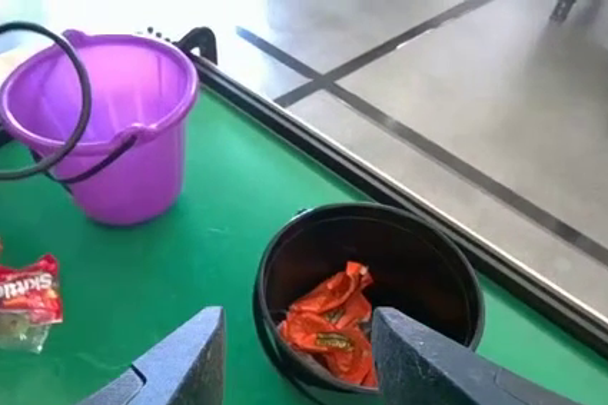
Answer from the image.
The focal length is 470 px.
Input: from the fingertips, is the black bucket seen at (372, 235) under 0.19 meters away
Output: No.
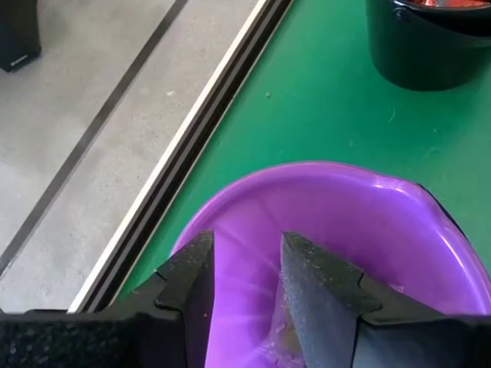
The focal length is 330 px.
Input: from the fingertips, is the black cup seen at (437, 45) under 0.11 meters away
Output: No.
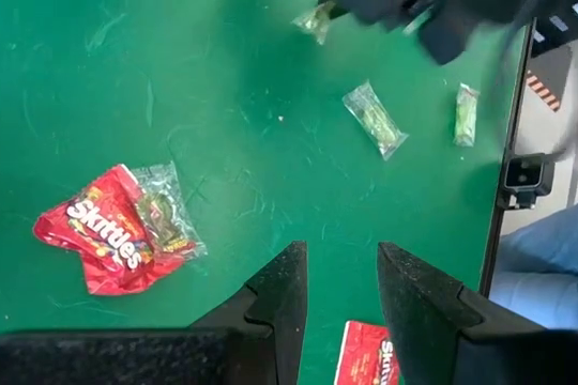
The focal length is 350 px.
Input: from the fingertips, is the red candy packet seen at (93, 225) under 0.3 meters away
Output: Yes.
